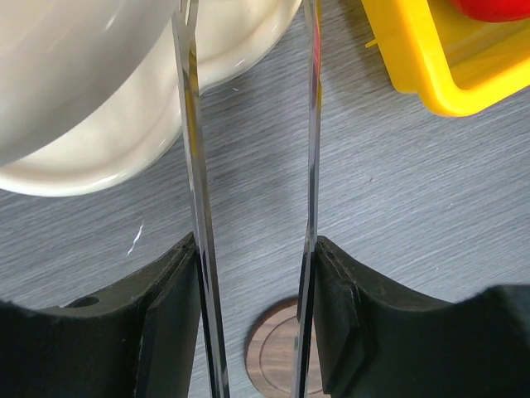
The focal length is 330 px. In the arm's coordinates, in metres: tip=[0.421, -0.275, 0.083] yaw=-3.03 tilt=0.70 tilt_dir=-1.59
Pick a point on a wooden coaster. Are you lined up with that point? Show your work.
Wooden coaster: pixel (271, 336)
Spot straight below the gripper: (248, 211)
Offset right in the image ≈ 0.016 m
Offset up in the image ≈ -0.090 m
Image right, in the arm's axes = (cos(yaw), sin(yaw)) = (cos(-3.03), sin(-3.03)) = (-0.994, -0.111)
Image up, in the arm's axes = (-sin(yaw), cos(yaw)) = (0.111, -0.994)
Move = offset right × image right + offset up × image up = 0.016 × (-0.994, -0.111) + (-0.090) × (0.111, -0.994) = (-0.026, 0.088) m
Target = tip + move = (0.421, -0.275) + (-0.026, 0.088) = (0.395, -0.187) m
Length of the move = √((-0.026)² + 0.088²) = 0.092 m
Lined up (within 0.02 m)? 0.092 ≥ 0.02, so no
